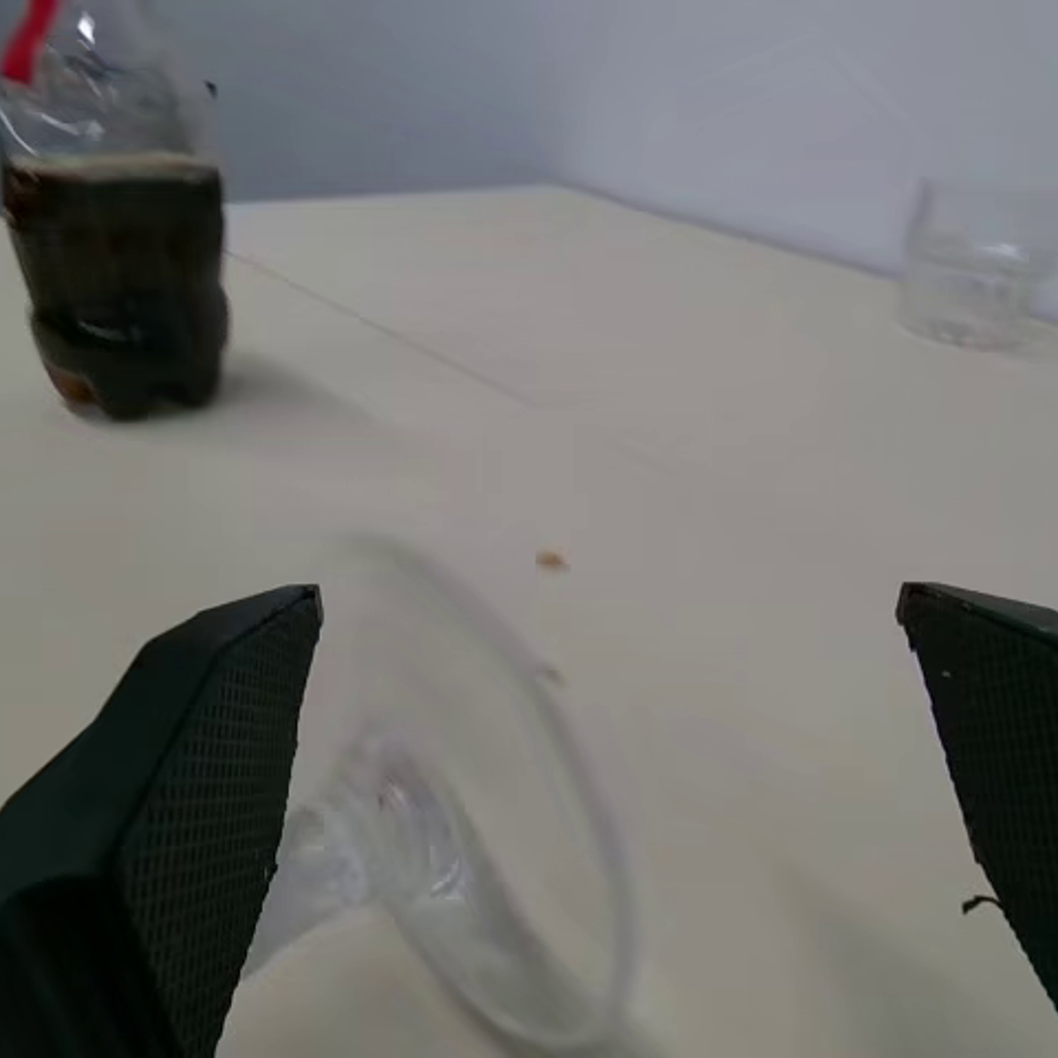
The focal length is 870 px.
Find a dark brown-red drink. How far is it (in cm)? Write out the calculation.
Position in the image: (117, 236)
Edges: (110, 156), (124, 416)
Apparent size = sqrt((124 - 110)^2 + (416 - 156)^2) = 260 px
Actual size: about 8.0 cm
Distance from the camera = focal length * actual size / apparent size = 870 * 8.0 / 260 = 26.8 cm
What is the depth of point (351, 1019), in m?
0.12
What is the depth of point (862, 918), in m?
0.13
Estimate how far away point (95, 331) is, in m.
0.27
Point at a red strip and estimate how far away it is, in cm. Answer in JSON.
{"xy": [18, 60], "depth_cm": 23.7}
